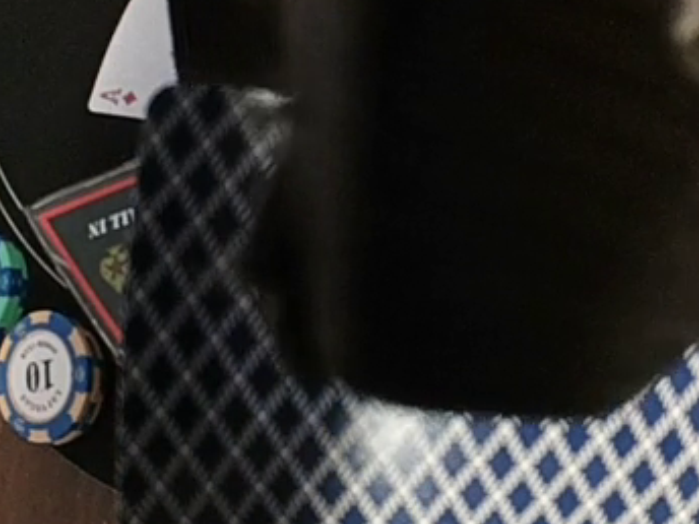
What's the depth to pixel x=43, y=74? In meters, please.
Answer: 0.237 meters from the camera.
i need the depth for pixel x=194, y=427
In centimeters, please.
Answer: About 5.4 centimeters from the camera.
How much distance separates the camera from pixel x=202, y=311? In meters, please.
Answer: The camera is 0.053 meters from pixel x=202, y=311.
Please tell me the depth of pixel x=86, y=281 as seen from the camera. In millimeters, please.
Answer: 200 millimeters or so.
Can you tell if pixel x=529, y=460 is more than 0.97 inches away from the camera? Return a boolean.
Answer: True
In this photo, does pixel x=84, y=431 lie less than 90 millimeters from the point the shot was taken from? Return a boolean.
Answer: False
